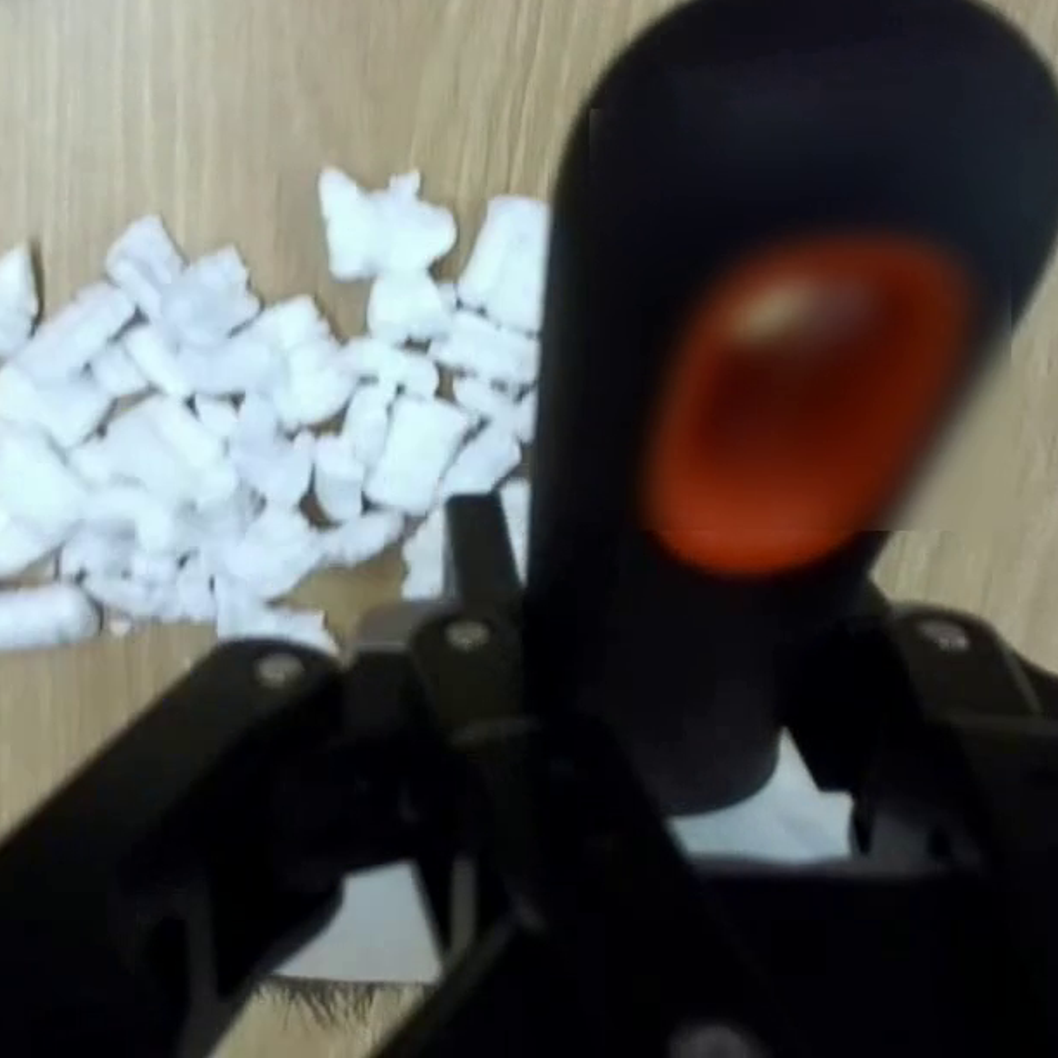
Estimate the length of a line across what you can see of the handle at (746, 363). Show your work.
Actual size ≈ 3.3 cm
Edge pixels: (549, 256), (924, 461)
Size in the image = √((924 - 549)² + (461 - 256)²) = 427 px
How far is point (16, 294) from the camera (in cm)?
31.2
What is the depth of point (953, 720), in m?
0.105
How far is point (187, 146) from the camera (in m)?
0.308
